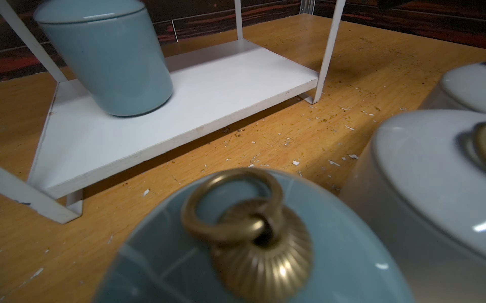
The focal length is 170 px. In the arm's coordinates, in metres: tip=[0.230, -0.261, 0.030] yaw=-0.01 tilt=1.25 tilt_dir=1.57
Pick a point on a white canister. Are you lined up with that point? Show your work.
White canister: at (414, 188)
Going straight down, the gripper lands at: (250, 264)
Error right in the image ~ 0.060 m
Error up in the image ~ 0.003 m
Image right, in the arm's axes = (cos(yaw), sin(yaw)) = (cos(-0.01), sin(-0.01)) = (1.000, -0.010)
Image up, in the arm's axes = (-sin(yaw), cos(yaw)) = (0.010, 1.000)
Move = error right * image right + error up * image up = 0.060 * (1.000, -0.010) + 0.003 * (0.010, 1.000) = (0.060, 0.002) m
Target = tip + move = (0.230, -0.261) + (0.060, 0.002) = (0.290, -0.259) m
Distance to move = sqrt(0.060**2 + 0.002**2) = 0.060 m
Lined up (within 0.02 m)? 0.060 >= 0.02, so no
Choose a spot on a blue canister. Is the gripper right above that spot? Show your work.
Blue canister: at (102, 36)
Going straight down, the gripper lands at: (250, 264)
Error right in the image ~ -0.104 m
Error up in the image ~ 0.109 m
Image right, in the arm's axes = (cos(yaw), sin(yaw)) = (cos(-0.01), sin(-0.01)) = (1.000, -0.010)
Image up, in the arm's axes = (-sin(yaw), cos(yaw)) = (0.010, 1.000)
Move = error right * image right + error up * image up = -0.104 * (1.000, -0.010) + 0.109 * (0.010, 1.000) = (-0.103, 0.110) m
Target = tip + move = (0.230, -0.261) + (-0.103, 0.110) = (0.127, -0.151) m
Distance to move = sqrt((-0.103)**2 + 0.110**2) = 0.151 m
Lined up (within 0.02 m)? 0.151 >= 0.02, so no
